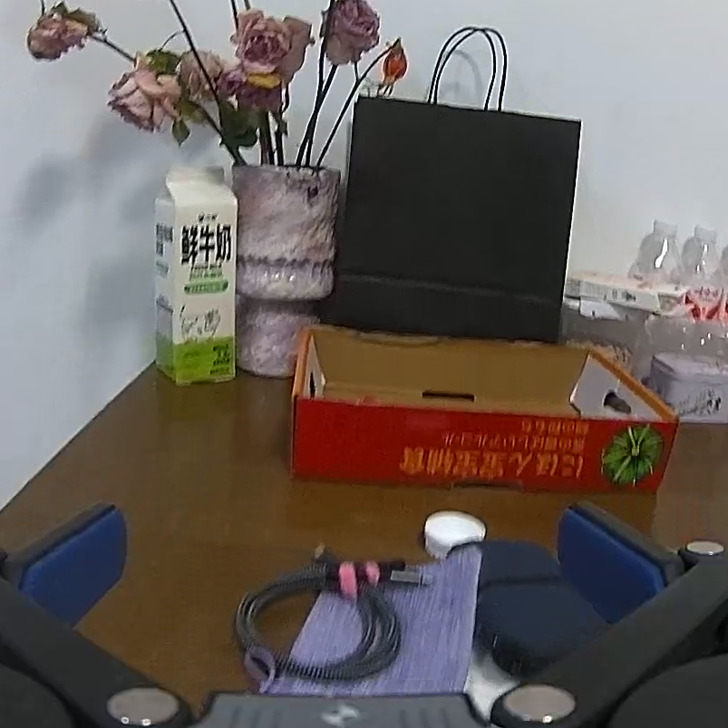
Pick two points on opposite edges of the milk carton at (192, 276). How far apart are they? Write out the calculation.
Real span ≈ 8.9 cm
Edge pixels: (154, 276), (235, 277)
Span in the image = sqrt((235 - 154)^2 + (277 - 276)^2) = 81 px
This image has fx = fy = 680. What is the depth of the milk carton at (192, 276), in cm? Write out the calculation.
Distance = focal length * real span / span in the image = 680 * 8.9 / 81 = 74.7 cm
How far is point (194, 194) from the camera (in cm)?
69.3
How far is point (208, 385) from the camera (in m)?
0.732
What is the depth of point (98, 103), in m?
0.823
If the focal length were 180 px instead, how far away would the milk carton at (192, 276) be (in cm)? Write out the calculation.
Distance = focal length * real span / span in the image = 180 * 8.9 / 81 = 19.8 cm
